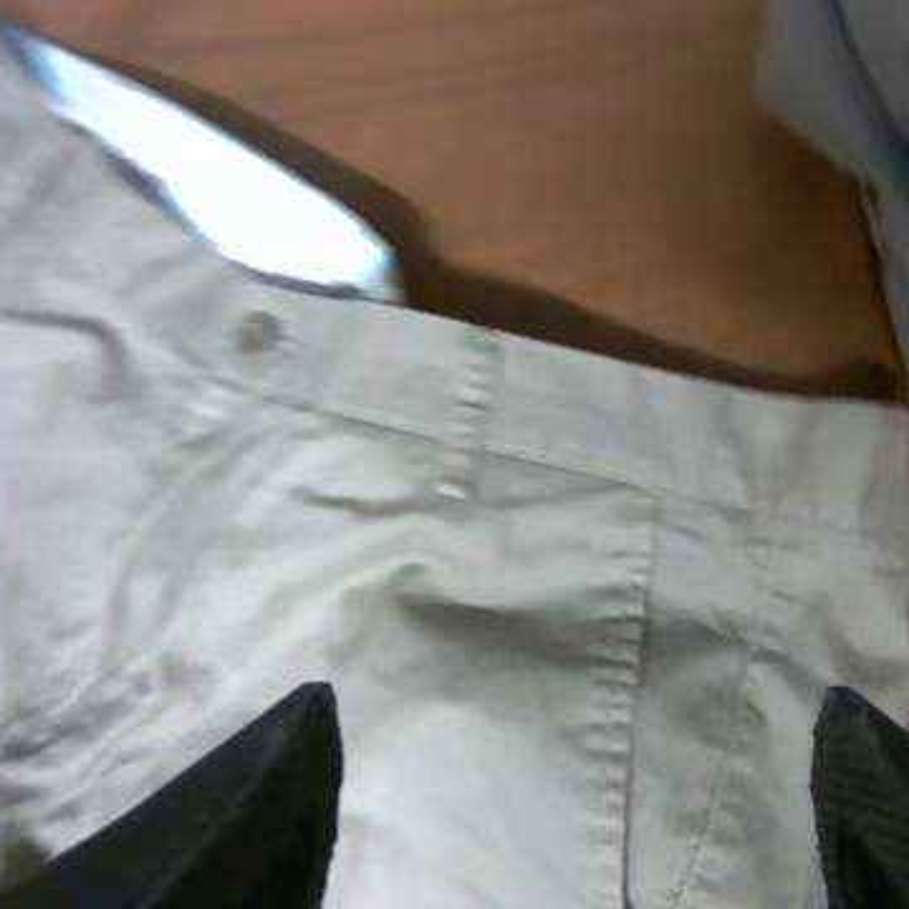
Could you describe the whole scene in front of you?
A pale, wrinkled garment with stitched seams fills most of the view, lying on a brown, wood-like surface. A bright, shiny object shows past its edge at the upper left, and some grey material is at the upper right. My two dark gripper fingers reach in from the bottom corners.
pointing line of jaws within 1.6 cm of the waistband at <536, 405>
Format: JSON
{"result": false}
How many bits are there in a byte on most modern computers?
Eight
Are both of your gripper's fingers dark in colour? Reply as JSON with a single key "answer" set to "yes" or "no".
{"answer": "yes"}
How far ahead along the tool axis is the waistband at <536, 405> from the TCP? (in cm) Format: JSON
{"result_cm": 18.7}
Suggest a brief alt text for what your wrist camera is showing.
Pale garment on a brown surface
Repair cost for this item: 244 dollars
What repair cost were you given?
244 dollars
